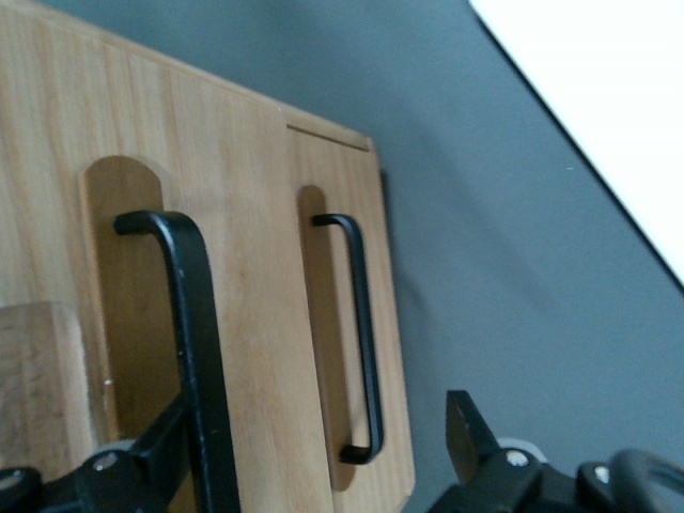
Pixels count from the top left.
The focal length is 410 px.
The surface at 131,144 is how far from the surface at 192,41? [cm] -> 41.5 centimeters
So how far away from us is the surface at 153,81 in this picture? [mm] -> 185 millimeters
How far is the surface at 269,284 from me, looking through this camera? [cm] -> 23.8 centimeters
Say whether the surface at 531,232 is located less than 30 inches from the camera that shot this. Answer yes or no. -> yes
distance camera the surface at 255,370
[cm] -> 22.5 centimeters
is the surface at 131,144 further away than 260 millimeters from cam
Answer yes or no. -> no
